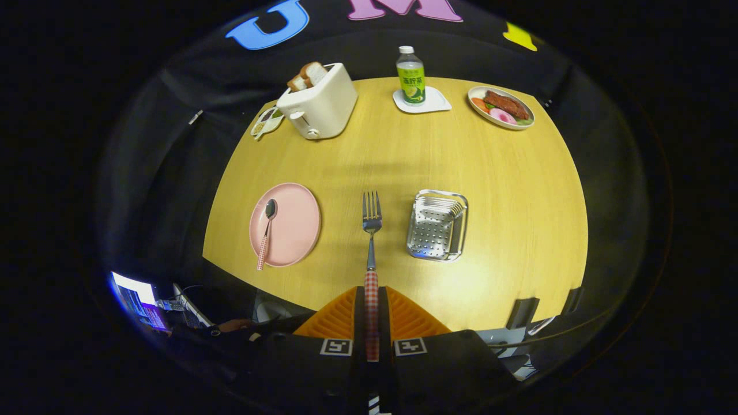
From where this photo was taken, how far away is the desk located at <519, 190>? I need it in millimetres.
305mm

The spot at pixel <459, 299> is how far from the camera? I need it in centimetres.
28.5cm

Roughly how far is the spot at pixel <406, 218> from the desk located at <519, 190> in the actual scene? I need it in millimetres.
254mm

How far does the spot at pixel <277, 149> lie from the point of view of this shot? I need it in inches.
20.0in

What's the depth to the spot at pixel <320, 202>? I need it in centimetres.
40.8cm

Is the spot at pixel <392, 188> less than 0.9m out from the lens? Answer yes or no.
yes

